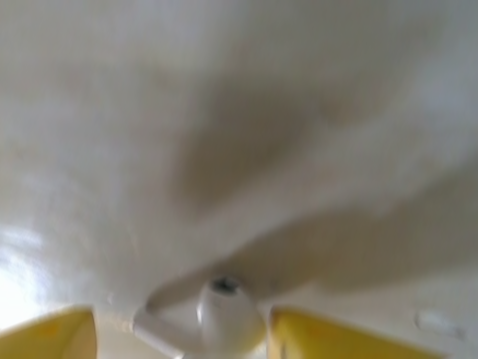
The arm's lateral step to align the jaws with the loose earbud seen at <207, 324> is 0.005 m right.
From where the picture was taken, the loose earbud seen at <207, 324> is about 0.091 m away.
